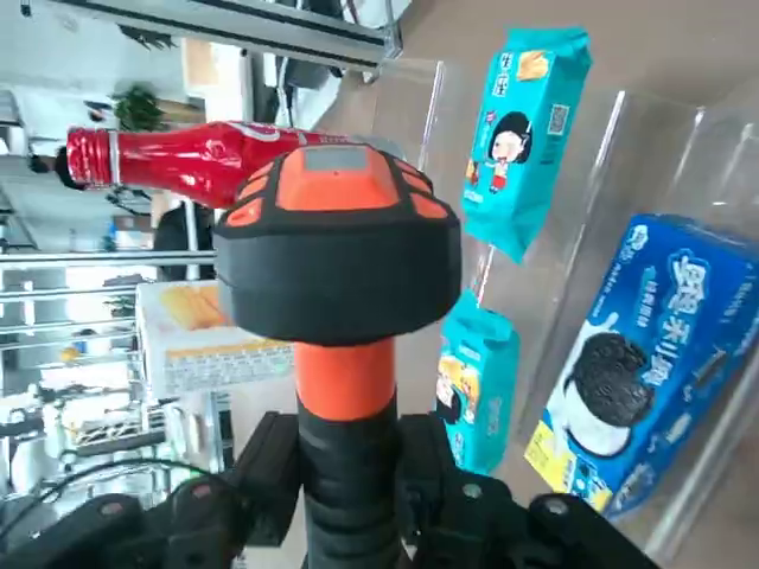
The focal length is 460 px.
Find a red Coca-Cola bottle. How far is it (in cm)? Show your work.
Pixel: (202, 162)
Edges: (212, 122), (212, 206)
Size in the image = 206 − 122 = 84 px
Physical size ≈ 4.6 cm
Depth = focal length × physical size / size in the image = 460 × 4.6 / 84 = 25.2 cm
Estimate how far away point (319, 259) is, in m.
0.082
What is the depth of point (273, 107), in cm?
96.4
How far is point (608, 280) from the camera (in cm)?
25.2
